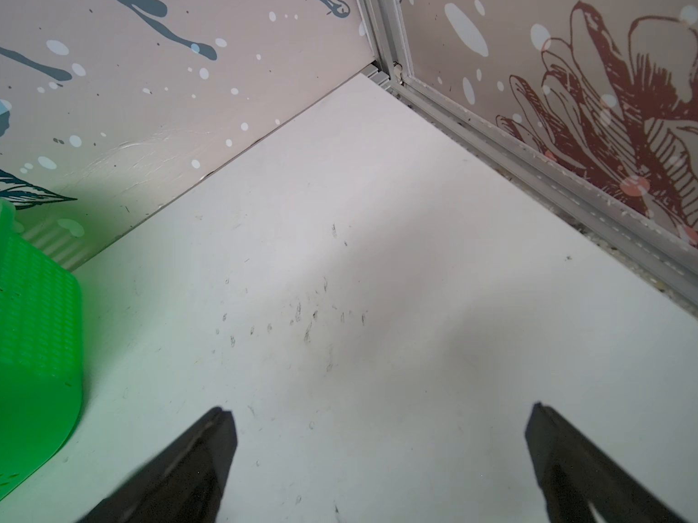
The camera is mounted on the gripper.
Q: Need to align with the green basket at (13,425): what's my horizontal and vertical correction in inches? Leave out the unit. Count right and up as positive.
A: [-9.8, -4.2]
Q: tcp to the green basket along the approach axis, how far
Answer in inches. Leave out the unit.
A: 2.8
